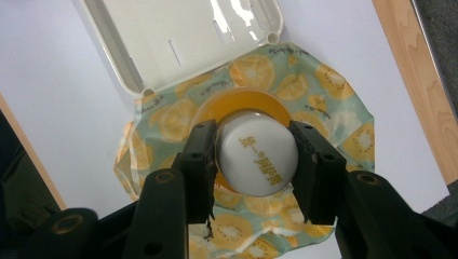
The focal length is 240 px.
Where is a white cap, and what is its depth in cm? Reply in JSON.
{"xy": [256, 148], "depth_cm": 9.0}
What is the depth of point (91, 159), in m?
0.30
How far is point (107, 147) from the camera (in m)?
0.30
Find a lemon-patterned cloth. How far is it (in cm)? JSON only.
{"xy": [261, 229], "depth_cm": 25.4}
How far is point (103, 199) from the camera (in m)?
0.31
